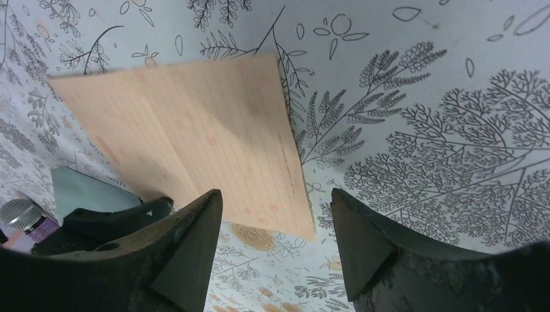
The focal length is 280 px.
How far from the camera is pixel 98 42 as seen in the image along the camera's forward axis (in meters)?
0.174

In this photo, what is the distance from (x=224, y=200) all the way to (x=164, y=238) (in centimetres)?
15.6

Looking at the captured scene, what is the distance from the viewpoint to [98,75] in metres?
0.195

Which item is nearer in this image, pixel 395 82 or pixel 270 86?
pixel 395 82

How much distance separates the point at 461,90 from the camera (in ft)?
0.364

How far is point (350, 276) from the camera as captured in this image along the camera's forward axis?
0.109 meters

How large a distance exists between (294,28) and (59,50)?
6.98 inches

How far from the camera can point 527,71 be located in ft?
0.323

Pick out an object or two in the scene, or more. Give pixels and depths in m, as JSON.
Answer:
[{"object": "letter", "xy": [189, 136], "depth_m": 0.199}, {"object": "envelope", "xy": [80, 188], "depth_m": 0.348}]

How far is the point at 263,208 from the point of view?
0.220 m

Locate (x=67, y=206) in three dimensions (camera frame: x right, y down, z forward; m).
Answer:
(-0.284, 0.064, 0.375)

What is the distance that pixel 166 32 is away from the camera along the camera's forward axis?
0.149 metres

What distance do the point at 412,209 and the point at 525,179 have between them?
0.176ft

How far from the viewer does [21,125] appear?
0.302 metres

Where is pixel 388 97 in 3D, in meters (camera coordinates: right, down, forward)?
(0.050, -0.027, 0.125)

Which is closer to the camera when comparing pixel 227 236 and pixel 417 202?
pixel 417 202

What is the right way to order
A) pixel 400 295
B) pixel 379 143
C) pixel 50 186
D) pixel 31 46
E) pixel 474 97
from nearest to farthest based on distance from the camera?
1. pixel 400 295
2. pixel 474 97
3. pixel 379 143
4. pixel 31 46
5. pixel 50 186

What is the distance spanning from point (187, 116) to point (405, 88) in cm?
13.1
